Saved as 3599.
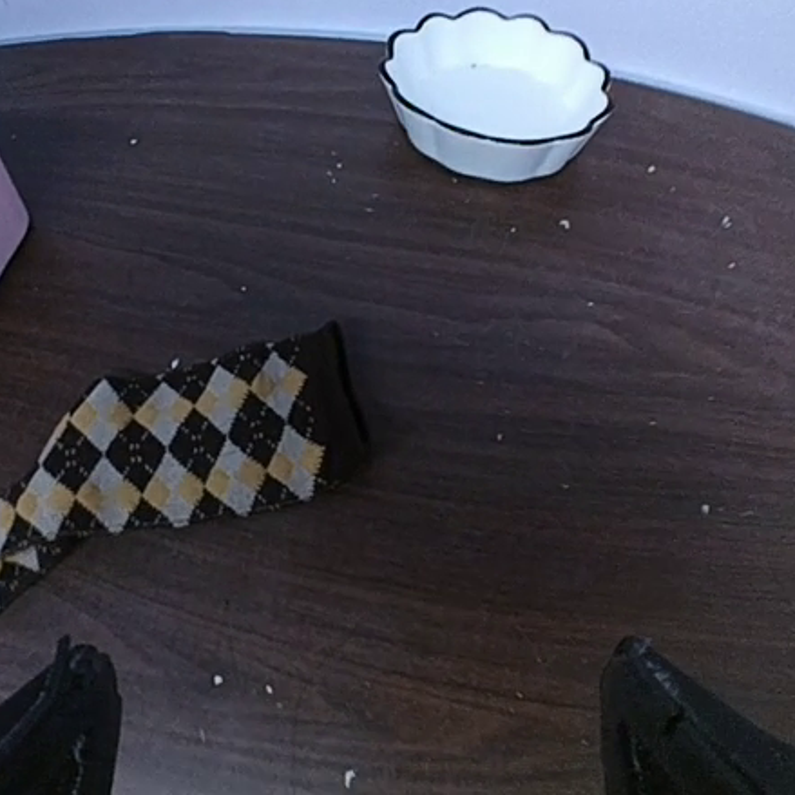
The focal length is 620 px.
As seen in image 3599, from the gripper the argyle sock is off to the left.
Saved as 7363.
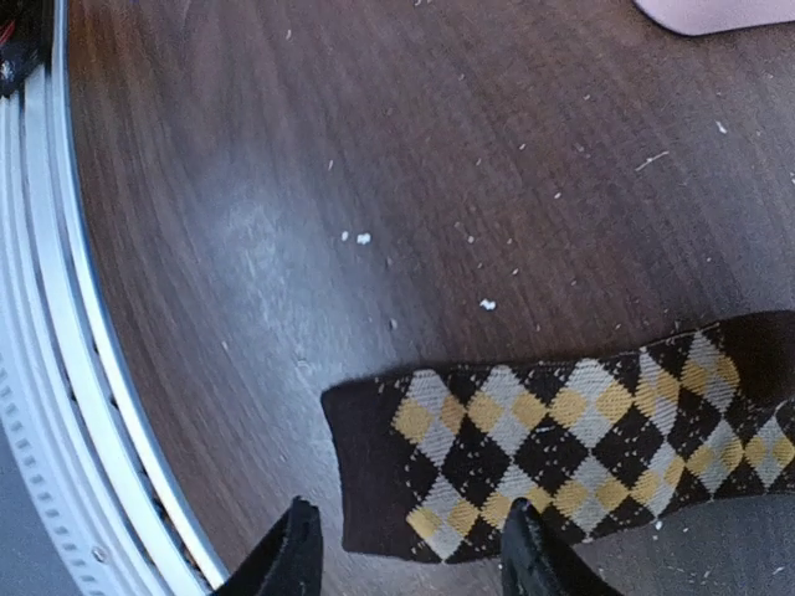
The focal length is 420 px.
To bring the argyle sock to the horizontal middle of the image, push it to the left.
